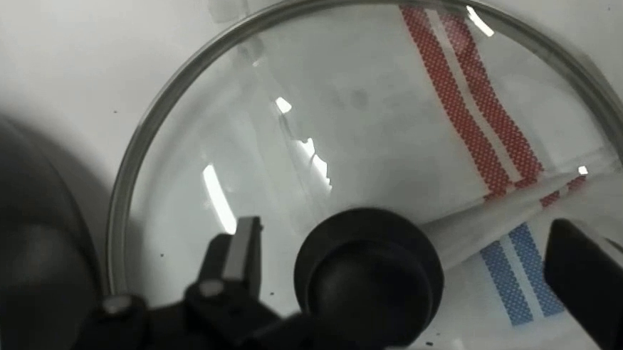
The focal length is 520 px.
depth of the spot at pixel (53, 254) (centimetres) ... 21.3
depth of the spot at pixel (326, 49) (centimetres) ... 23.5
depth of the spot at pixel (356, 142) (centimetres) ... 23.3
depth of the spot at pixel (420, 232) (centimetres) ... 21.5
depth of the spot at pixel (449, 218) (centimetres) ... 23.0
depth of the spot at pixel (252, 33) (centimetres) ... 24.0
